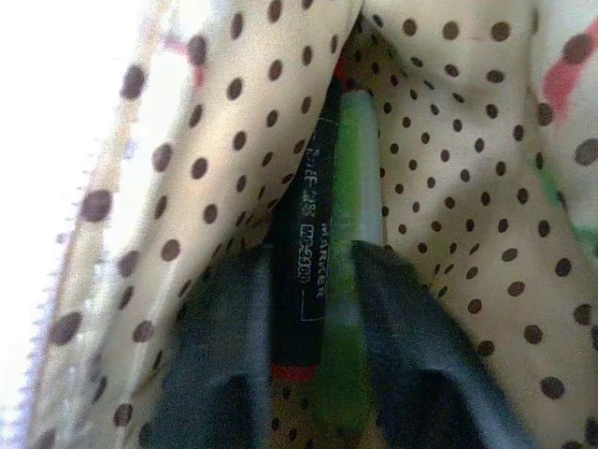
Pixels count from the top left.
Pick the nearer of point x=287, y=198 and point x=95, y=116.

Point x=95, y=116

Which sits in front relative to the camera, point x=321, y=267 or point x=47, y=356?

Point x=47, y=356

farther from camera: the markers seen at x=327, y=234 or point x=448, y=349?

The markers seen at x=327, y=234

Determine whether point x=458, y=396 or point x=527, y=315 is closer to the camera.

Point x=458, y=396

